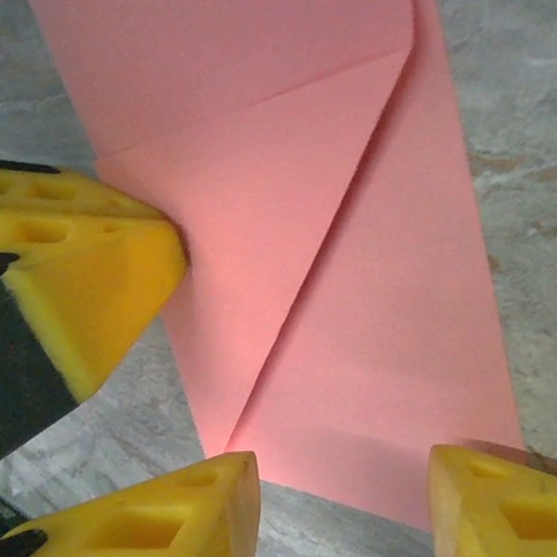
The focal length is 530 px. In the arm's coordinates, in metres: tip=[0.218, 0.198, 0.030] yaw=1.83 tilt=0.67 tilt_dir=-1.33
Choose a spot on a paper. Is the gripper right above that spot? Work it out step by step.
Paper: pixel (266, 97)
Spot straight below the gripper: (401, 418)
Error right in the picture ≈ -0.029 m
Error up in the picture ≈ 0.062 m
Picture right, in the arm's axes = (cos(yaw), sin(yaw)) = (cos(1.83), sin(1.83)) = (-0.256, 0.967)
Picture up, in the arm's axes = (-sin(yaw), cos(yaw)) = (-0.967, -0.256)
Move = error right × picture right + error up × picture up = -0.029 × (-0.256, 0.967) + 0.062 × (-0.967, -0.256) = (-0.053, -0.044) m
Goal = tip + move = (0.218, 0.198) + (-0.053, -0.044) = (0.165, 0.154) m
Distance to move = √((-0.053)² + (-0.044)²) = 0.069 m
Lined up (within 0.02 m)? 0.069 ≥ 0.02, so no
